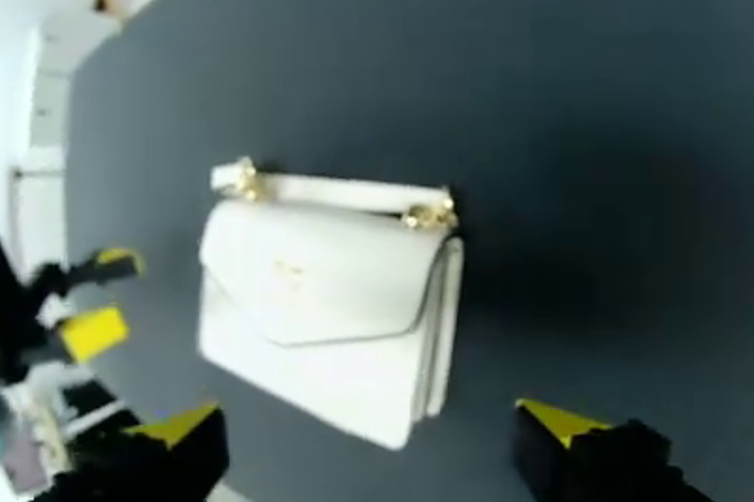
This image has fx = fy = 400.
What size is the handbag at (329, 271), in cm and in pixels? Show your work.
True span: about 17.0 cm
Opposite edges: (309, 413), (343, 181)
Apparent span = sqrt((343 - 309)^2 + (413 - 181)^2) = 234 px
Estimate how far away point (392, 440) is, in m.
0.23
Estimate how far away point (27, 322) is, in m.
0.22
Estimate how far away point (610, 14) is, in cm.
17.7
